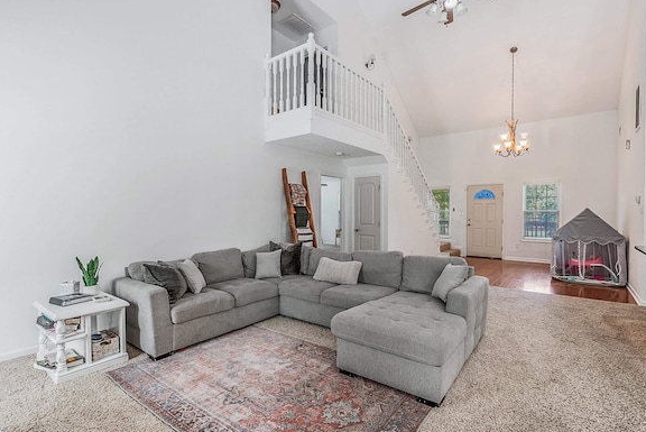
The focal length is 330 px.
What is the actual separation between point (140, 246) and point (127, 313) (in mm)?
811

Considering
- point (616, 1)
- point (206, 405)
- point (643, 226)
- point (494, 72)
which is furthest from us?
point (494, 72)

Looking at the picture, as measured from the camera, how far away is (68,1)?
10.4ft

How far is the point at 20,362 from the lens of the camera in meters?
2.95

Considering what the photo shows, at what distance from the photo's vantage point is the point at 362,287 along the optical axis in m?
3.87

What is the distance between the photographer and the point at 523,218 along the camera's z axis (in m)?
8.53

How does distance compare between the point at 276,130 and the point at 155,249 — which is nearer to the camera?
the point at 155,249

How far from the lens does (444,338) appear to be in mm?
2346

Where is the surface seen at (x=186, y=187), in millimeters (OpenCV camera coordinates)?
(-1748, -363, 4235)

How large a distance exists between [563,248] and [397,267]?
15.1 feet

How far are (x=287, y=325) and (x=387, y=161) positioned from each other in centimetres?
372

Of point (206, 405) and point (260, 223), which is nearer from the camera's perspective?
point (206, 405)

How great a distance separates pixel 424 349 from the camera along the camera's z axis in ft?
7.61

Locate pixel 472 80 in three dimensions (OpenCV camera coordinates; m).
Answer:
(3.45, -3.13, 7.61)

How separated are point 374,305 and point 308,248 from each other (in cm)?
190

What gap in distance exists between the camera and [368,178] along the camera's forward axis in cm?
675

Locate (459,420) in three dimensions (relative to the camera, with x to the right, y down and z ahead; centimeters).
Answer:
(87, 130, 218)

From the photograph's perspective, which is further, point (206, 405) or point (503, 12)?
point (503, 12)

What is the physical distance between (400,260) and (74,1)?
4.35 metres

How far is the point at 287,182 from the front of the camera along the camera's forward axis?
5559 millimetres

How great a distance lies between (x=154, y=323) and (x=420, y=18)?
23.3ft

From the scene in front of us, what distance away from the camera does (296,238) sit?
5.53 metres

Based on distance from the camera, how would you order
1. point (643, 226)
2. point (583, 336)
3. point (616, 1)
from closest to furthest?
point (583, 336) < point (643, 226) < point (616, 1)
